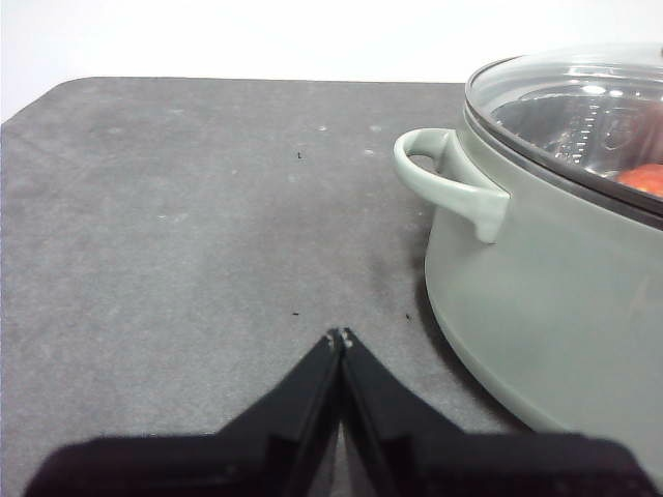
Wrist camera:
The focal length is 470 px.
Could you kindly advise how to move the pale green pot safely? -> Hold it by its handles and keep it level.
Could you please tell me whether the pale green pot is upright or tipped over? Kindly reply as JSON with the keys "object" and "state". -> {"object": "pale green pot", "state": "upright"}
How far should the end effector advance along its axis to be level with the spot at 643,178? In cm, please. -> Looks like 14.7 centimetres.
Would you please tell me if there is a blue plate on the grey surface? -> No, there isn't one.
How far do I need to slide sideways to line up with the spot at 643,178? In cm, please. -> 17.0 centimetres to the right, more or less.
